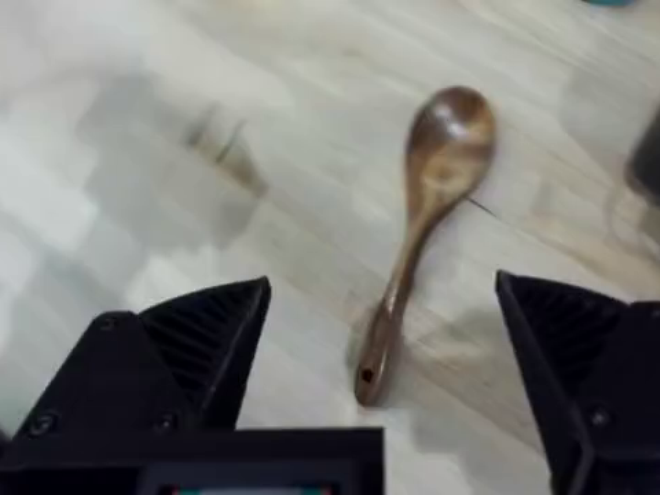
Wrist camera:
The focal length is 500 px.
Guess how far the spoon at <425, 205> is from the lens.
=> 386 mm
Work out how far the spot at pixel <190, 208> is from the camera's viewpoint.
=> 452 mm
Who's farther from the camera here, the spot at pixel <572, 146> or the spot at pixel <157, 109>?
=> the spot at pixel <157, 109>
Who's farther from the camera here, the spot at pixel <296, 160> or the spot at pixel <607, 157>?
=> the spot at pixel <296, 160>
how far away is the spot at pixel <499, 158> from the camera in this shot
=> 394 mm
